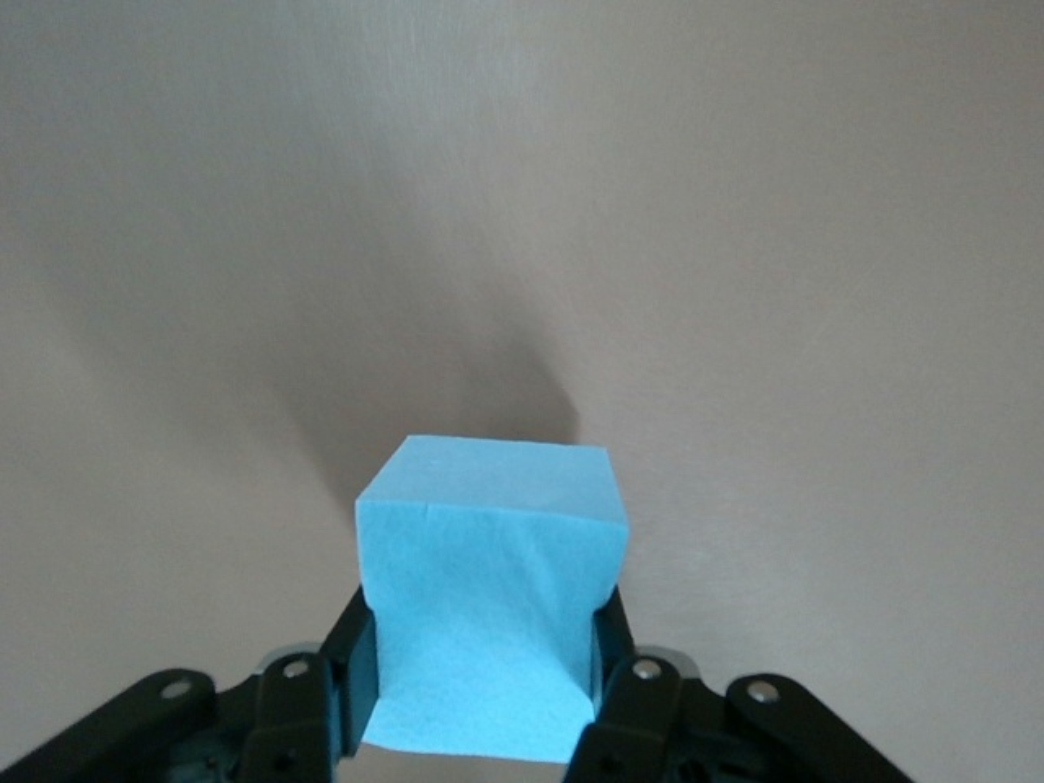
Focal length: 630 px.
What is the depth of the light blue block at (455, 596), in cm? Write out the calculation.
True span ≈ 5.0 cm
Edge pixels: (366, 590), (601, 606)
Span in the image = √((601 − 366)² + (606 − 590)²) = 236 px
Depth = focal length × true span ÷ span in the image = 630 × 5.0 ÷ 236 = 13.3 cm
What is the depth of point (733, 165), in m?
0.20
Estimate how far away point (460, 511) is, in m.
0.13
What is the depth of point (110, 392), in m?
0.20
